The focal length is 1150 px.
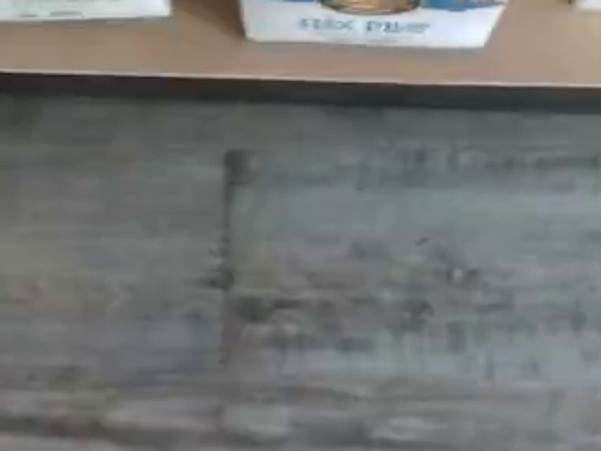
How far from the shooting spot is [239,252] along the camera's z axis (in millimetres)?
687

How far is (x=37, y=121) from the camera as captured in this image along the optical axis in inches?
27.39

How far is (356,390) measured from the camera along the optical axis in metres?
0.680

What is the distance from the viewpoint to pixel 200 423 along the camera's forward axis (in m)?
0.680

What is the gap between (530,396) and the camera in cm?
67.9

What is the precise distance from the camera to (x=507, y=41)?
0.619m

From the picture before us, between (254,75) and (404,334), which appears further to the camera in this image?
(404,334)

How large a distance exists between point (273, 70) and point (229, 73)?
0.024 meters

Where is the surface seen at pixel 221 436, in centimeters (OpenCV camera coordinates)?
(-4.6, 12.4, 68.0)

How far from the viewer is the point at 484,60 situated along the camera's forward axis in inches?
24.35

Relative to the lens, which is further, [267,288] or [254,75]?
[267,288]

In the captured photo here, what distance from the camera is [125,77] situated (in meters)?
0.630

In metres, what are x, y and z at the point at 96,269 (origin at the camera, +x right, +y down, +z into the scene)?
(-0.122, 0.027, 0.688)

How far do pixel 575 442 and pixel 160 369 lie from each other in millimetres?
243

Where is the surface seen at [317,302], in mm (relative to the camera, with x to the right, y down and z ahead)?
(10, 45, 684)

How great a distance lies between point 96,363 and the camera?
0.684m

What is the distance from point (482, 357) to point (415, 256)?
7.0 centimetres

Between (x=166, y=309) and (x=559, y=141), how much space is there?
0.252m

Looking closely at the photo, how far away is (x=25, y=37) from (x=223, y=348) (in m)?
0.213

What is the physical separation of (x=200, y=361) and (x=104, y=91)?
170 millimetres

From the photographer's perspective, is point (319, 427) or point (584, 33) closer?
point (584, 33)
